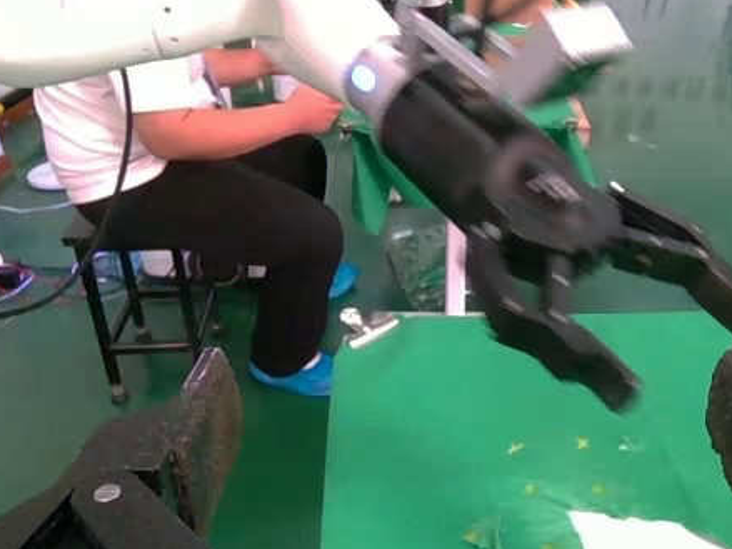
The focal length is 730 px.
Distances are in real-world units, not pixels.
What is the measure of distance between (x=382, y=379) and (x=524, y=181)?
49.3 centimetres

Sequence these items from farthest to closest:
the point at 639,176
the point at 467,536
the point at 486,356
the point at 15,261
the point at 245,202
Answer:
the point at 639,176 > the point at 15,261 > the point at 245,202 > the point at 486,356 > the point at 467,536

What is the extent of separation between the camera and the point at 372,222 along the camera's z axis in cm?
206.9

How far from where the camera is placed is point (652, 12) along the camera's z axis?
5.44m

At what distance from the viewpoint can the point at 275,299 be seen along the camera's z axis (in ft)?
5.94

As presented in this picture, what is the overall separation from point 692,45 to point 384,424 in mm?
4823

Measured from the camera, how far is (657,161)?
10.764ft

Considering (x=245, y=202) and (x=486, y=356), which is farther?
(x=245, y=202)

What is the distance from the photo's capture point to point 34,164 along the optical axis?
3.67m

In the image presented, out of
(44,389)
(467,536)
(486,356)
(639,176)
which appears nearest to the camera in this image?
(467,536)

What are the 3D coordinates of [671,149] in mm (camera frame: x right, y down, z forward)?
(1459, -597, 3406)

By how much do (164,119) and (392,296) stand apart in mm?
1212

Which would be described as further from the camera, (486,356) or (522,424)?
(486,356)

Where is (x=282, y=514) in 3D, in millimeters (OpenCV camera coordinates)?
(-195, 570, 1709)

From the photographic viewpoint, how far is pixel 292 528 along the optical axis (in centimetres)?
167.4

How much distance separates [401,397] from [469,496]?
6.35 inches

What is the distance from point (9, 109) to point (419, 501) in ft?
13.59

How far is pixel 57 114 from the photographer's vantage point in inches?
59.93

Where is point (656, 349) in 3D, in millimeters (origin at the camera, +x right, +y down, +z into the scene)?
(349, 90, 845)

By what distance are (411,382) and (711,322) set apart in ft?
1.30

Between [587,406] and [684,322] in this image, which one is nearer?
[587,406]

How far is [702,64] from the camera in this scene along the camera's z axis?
4.50m

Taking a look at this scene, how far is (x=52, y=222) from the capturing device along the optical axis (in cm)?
309.9
